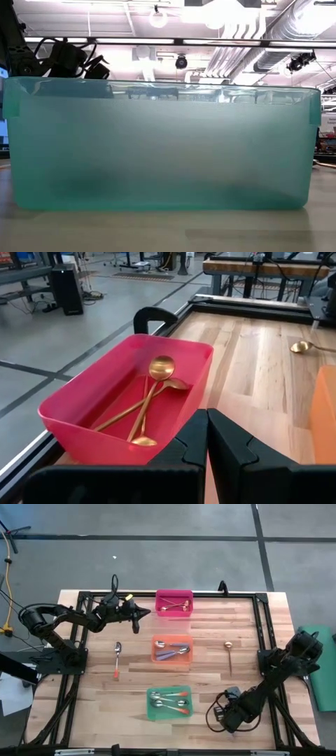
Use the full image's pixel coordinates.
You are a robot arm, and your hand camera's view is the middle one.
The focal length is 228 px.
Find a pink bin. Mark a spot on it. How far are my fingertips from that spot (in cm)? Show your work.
Where the fingertips would meet: pixel (208, 419), depth ≈ 11.0 cm
Pink bin: pixel (113, 409), depth ≈ 29.2 cm
Ahead = object depth - fingertip depth = 29.2 - 11.0 = 18.2 cm
Right of the fingertips ≈ -10.5 cm
Down from the fingertips ≈ 1.9 cm
Straight-line distance = √(ahead² + right² + down²) = √(18.2² + (-10.5)² + 1.9²) = 21.1 cm
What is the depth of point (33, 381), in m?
1.81
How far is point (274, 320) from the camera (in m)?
0.58
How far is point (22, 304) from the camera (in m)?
3.44
